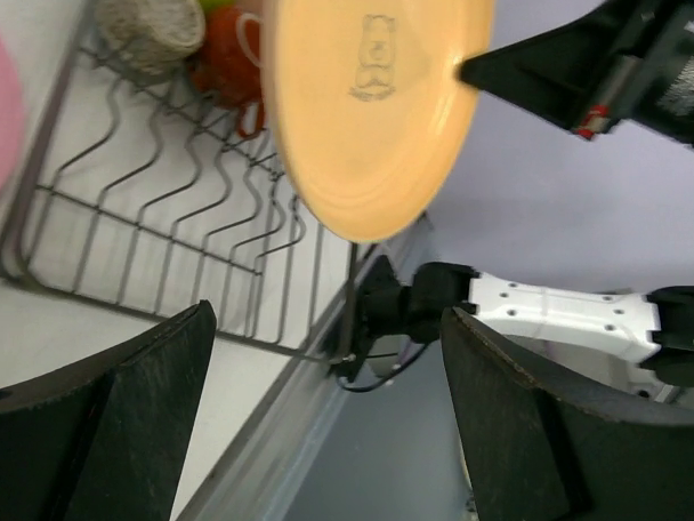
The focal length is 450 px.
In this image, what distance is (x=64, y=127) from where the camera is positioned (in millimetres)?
314

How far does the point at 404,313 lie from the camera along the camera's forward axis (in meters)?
0.54

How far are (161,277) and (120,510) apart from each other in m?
0.29

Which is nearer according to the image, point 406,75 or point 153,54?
point 406,75

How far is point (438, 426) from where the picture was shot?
75.5cm

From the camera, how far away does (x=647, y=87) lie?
260 mm

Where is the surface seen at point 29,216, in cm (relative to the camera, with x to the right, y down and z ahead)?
(-20.8, -2.9, 28.8)

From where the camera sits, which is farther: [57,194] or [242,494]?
[242,494]

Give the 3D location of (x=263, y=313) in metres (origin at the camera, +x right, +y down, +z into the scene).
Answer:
(-0.086, 0.054, 0.456)

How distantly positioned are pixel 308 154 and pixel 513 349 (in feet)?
0.48

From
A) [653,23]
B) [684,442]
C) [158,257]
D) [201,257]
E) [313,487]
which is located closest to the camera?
[684,442]

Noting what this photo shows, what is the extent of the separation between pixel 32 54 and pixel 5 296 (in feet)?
0.55

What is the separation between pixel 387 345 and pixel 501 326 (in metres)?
0.18

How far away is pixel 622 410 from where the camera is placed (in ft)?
0.21

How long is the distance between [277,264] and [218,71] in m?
0.20

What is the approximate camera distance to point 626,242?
0.70m

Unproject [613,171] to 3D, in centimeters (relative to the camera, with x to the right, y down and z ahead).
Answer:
(39.0, -12.9, 65.0)

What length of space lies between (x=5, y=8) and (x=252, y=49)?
0.17 m

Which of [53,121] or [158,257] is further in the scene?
[158,257]

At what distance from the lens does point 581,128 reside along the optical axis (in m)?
0.27

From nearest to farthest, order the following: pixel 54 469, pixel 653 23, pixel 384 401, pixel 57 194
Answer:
1. pixel 54 469
2. pixel 653 23
3. pixel 57 194
4. pixel 384 401

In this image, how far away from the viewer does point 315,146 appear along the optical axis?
223 millimetres

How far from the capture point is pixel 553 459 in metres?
0.07
